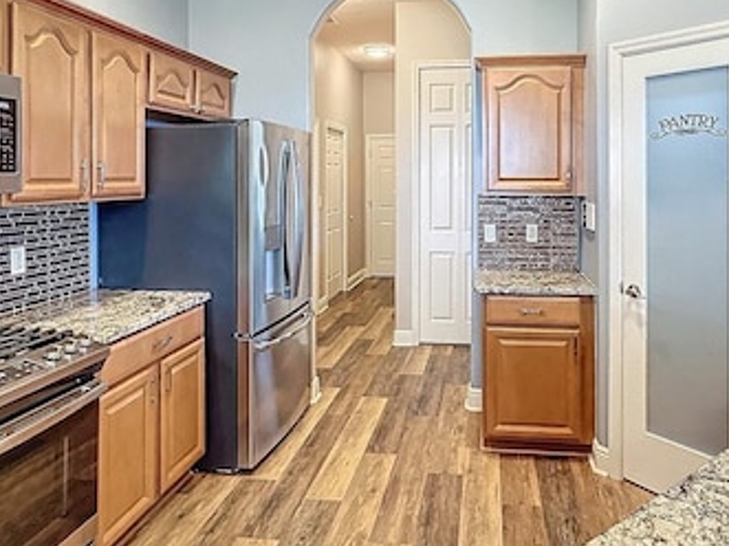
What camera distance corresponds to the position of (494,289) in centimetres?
324

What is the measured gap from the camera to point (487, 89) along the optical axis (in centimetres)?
342

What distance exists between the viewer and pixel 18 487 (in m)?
1.98

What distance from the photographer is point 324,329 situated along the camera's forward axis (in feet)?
20.4

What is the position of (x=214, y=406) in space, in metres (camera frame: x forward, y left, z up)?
(3.25, 0.71, -0.62)

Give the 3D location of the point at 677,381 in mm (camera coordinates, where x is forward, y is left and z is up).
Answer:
(2764, -1391, -471)

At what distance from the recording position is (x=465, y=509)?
9.64 ft

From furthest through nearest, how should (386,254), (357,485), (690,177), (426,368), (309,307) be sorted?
(386,254) > (426,368) > (309,307) > (357,485) > (690,177)

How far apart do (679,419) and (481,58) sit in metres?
2.09

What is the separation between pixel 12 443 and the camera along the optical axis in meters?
1.90

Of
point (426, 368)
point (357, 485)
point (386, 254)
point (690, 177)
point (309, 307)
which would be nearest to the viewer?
point (690, 177)

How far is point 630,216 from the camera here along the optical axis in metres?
2.83

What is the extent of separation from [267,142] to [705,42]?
6.72 feet

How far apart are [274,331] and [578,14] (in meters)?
2.52

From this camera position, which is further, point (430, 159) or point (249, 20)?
point (430, 159)

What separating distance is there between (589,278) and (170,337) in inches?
83.7

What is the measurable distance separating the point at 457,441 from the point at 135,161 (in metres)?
2.24

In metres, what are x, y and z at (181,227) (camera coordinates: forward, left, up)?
(3.12, 0.87, 0.24)

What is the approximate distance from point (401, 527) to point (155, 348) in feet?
4.17

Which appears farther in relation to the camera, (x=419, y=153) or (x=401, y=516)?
(x=419, y=153)

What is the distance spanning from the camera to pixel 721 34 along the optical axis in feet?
7.56

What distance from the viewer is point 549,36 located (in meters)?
3.55

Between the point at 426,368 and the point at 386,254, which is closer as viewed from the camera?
the point at 426,368
